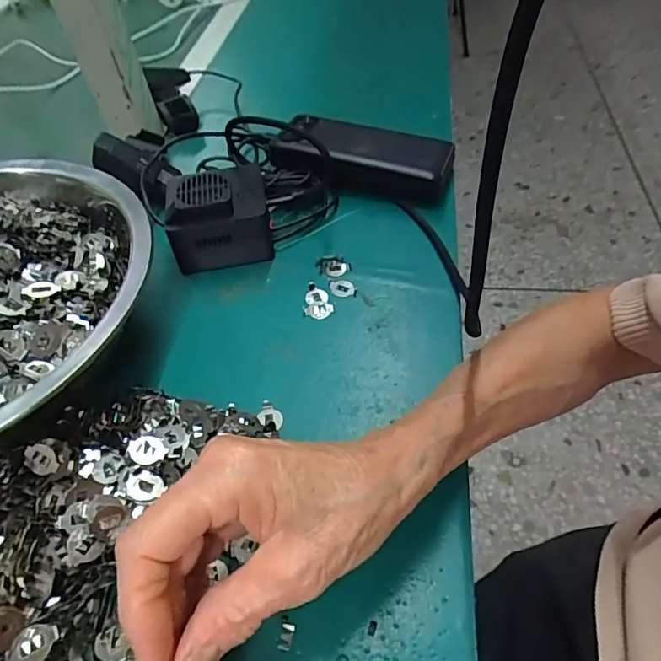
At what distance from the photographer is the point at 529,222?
1578 millimetres

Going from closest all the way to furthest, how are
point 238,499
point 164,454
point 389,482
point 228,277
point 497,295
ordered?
1. point 238,499
2. point 389,482
3. point 164,454
4. point 228,277
5. point 497,295

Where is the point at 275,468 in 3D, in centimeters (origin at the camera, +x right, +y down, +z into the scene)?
(-2.0, 5.1, 19.1)

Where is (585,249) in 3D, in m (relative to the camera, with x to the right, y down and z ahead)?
(0.740, -0.233, 1.495)

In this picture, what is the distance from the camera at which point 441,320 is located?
1.170 feet

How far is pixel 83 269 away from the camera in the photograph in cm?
33.4

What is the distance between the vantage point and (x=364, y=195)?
1.482 ft

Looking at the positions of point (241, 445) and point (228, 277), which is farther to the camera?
point (228, 277)

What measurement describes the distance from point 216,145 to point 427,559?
1.536ft

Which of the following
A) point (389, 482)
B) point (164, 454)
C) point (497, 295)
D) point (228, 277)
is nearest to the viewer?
point (389, 482)

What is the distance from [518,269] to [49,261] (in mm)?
1346

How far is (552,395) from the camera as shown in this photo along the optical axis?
29.4 centimetres

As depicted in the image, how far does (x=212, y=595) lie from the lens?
0.192m

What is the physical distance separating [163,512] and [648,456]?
1169mm

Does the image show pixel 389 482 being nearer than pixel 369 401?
Yes

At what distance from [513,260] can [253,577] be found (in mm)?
1456

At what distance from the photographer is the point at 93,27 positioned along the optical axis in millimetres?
442

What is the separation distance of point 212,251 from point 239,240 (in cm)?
2.4

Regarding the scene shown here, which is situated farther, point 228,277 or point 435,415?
point 228,277

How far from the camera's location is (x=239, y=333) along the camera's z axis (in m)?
0.364

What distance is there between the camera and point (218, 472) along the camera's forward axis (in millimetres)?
182

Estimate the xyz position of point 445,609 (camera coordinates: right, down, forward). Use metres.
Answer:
(0.054, 0.132, 0.244)

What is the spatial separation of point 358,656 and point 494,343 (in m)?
0.172
